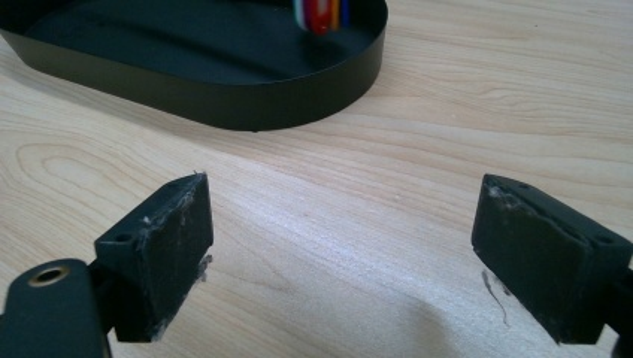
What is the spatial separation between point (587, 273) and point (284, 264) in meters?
0.095

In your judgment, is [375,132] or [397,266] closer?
[397,266]

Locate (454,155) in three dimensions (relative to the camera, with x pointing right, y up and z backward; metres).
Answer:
(0.070, 0.011, -0.163)

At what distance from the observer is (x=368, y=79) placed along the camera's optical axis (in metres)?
0.189

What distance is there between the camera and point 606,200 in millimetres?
143

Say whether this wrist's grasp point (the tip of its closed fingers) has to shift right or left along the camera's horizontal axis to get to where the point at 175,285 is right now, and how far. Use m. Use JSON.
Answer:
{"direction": "left", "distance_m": 0.041}

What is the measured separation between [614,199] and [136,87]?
0.247 meters

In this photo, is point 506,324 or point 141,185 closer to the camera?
point 506,324

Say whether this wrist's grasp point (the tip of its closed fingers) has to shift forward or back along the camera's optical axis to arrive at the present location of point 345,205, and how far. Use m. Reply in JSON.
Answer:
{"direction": "forward", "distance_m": 0.034}

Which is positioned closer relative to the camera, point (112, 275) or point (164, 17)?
point (112, 275)

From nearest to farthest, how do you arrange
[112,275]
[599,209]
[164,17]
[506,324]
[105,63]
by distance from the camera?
[112,275] < [506,324] < [599,209] < [105,63] < [164,17]

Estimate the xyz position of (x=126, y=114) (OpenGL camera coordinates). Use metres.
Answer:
(-0.113, 0.039, -0.193)

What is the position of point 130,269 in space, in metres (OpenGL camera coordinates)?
(-0.036, -0.018, -0.062)

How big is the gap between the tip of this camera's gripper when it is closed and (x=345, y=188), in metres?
0.040

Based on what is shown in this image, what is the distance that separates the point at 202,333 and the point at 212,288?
1.6 cm

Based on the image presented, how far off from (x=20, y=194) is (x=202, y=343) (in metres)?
0.124

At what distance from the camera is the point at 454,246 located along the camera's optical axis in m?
0.131

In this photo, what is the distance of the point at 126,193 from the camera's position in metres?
0.155

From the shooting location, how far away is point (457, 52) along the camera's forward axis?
0.222 meters

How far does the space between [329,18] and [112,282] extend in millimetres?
206

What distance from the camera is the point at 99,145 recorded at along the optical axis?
0.177 meters

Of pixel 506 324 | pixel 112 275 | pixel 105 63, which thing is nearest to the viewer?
pixel 112 275

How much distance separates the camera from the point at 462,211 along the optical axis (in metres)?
0.142

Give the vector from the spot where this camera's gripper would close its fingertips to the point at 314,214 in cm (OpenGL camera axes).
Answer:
(-1.0, -0.9, -3.1)

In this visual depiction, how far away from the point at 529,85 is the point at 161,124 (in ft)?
0.721

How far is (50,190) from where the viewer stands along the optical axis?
0.158 m

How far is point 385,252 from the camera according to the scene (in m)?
0.131
